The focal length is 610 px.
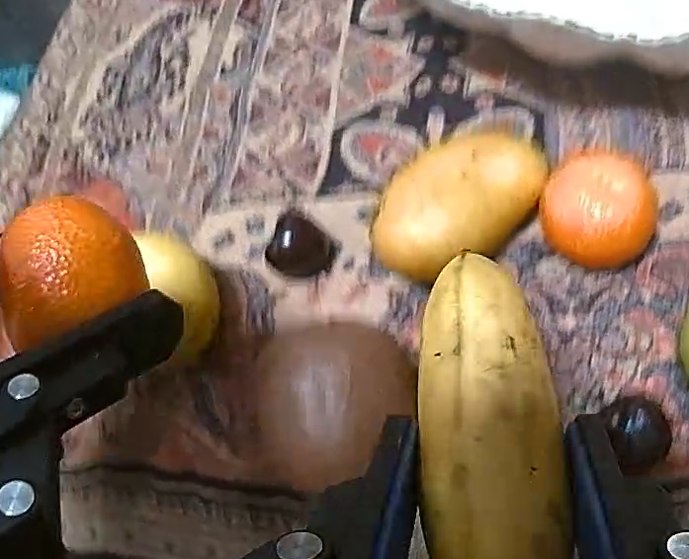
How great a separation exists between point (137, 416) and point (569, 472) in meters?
0.222

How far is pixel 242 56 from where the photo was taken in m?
0.344

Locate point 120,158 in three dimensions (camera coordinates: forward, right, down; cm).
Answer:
(34.1, -13.5, -6.9)

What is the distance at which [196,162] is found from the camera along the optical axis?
0.321m

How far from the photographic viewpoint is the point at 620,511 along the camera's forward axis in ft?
0.266

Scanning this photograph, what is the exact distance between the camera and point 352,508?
9.3 centimetres

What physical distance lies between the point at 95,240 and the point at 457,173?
14.2 cm

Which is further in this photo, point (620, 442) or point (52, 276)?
point (620, 442)

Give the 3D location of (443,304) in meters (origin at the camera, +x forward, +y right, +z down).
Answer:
(0.127, 0.021, 0.005)

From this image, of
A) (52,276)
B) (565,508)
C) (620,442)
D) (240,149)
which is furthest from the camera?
(240,149)

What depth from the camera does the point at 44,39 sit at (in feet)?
2.489

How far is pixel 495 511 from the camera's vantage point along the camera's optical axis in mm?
97

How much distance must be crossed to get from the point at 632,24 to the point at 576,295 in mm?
113

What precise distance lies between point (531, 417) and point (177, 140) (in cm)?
28.0

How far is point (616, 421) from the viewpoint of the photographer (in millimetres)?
192

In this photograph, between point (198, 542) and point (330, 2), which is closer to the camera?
point (198, 542)

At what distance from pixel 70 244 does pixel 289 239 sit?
0.385ft

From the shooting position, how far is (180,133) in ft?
1.094

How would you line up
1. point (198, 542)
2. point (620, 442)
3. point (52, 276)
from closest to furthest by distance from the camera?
point (52, 276) < point (620, 442) < point (198, 542)

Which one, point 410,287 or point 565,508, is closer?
point 565,508

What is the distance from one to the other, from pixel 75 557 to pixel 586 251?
0.272 metres

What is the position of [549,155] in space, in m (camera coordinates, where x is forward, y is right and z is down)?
(0.261, 0.091, -0.057)

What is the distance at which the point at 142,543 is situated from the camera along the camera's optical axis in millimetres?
250
